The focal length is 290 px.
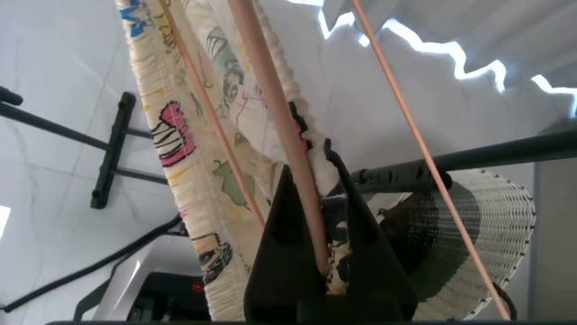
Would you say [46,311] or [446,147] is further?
[446,147]

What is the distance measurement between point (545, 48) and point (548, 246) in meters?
0.73

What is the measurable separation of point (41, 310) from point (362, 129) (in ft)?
4.04

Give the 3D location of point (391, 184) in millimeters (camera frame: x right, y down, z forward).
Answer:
(164, 35, 452)

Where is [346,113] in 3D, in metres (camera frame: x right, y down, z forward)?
(0.228, -0.183, 1.103)

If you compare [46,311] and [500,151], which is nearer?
[500,151]

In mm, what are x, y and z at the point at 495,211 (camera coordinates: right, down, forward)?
(565, 135, 777)

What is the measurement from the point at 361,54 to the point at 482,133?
0.59 metres

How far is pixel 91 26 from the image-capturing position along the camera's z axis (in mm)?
1009

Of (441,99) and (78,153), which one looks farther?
(441,99)

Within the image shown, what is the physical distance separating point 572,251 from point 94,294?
5.181ft

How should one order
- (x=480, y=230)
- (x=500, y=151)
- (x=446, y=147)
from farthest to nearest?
(x=446, y=147)
(x=480, y=230)
(x=500, y=151)

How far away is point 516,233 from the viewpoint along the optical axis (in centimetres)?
70.6

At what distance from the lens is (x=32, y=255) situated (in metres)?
0.92

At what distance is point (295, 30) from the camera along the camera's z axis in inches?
43.23

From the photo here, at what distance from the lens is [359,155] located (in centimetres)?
110.1

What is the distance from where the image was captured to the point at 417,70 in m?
1.15

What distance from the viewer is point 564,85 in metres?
1.19

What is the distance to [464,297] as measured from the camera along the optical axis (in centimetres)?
67.8

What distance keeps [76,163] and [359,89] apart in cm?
103.2

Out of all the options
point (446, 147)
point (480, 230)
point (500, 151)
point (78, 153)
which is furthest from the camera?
point (446, 147)

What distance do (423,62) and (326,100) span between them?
428mm

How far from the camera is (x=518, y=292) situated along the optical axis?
112.4cm
